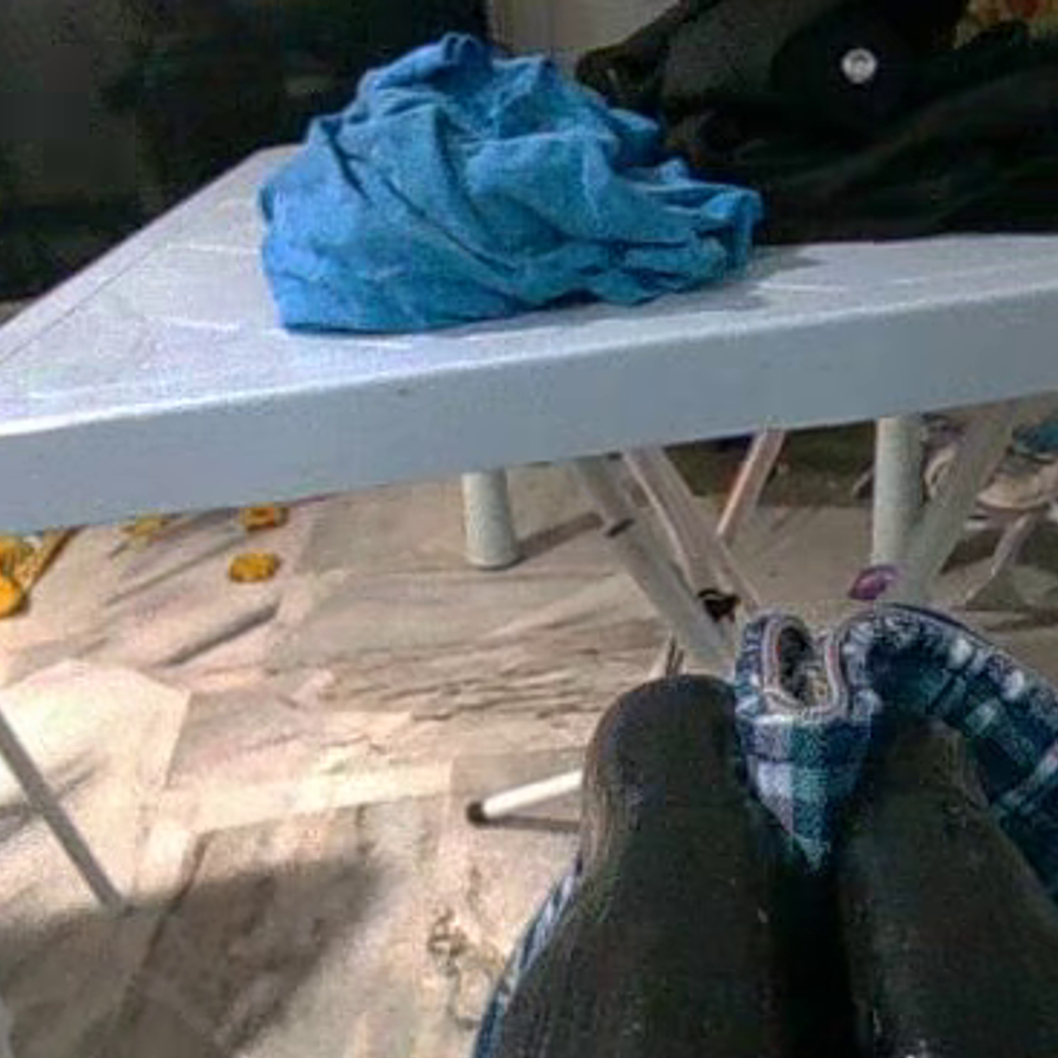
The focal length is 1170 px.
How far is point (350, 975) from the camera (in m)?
1.199
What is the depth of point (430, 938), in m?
1.237
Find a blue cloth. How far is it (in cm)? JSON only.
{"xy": [474, 188], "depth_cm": 44.5}
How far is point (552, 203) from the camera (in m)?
0.449
